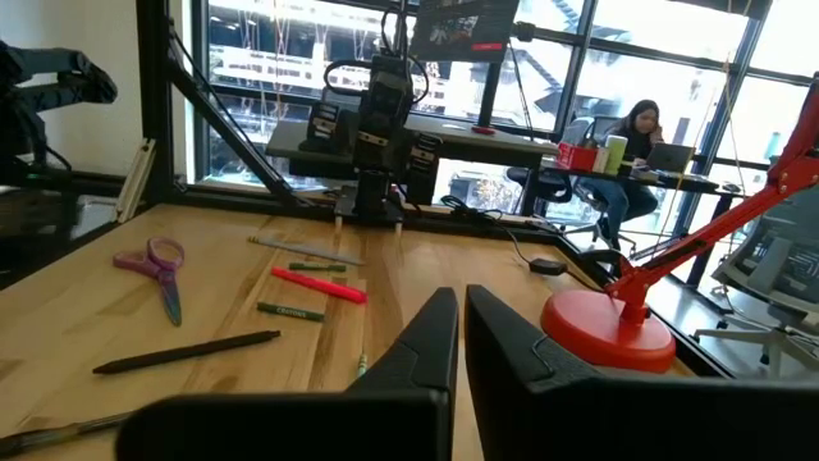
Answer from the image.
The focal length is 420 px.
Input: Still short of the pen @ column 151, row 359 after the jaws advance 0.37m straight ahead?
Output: no
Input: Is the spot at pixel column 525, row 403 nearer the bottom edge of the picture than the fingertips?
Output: Yes.
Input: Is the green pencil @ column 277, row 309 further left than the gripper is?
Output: yes
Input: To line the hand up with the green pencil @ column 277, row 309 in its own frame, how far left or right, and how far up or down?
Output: It's 160mm left and 175mm down in the gripper's frame.
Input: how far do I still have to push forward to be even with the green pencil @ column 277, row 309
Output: It's 291mm.
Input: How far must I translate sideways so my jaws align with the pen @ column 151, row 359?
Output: Estimate: 231mm left.
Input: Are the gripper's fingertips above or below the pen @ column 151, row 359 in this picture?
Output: The gripper's fingertips appear above the pen @ column 151, row 359 in the picture.
